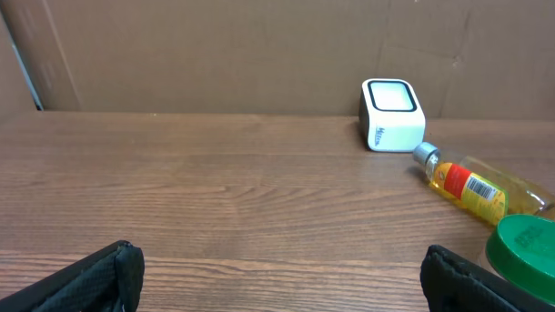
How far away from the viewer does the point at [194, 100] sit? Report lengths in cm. Around 65.3cm
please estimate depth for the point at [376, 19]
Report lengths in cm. Around 53.7cm
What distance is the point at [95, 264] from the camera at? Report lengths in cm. Around 7.6cm
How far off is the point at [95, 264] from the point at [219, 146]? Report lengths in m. Around 0.437m
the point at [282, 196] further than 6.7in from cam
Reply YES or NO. YES
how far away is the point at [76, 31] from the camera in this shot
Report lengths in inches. Around 23.7in
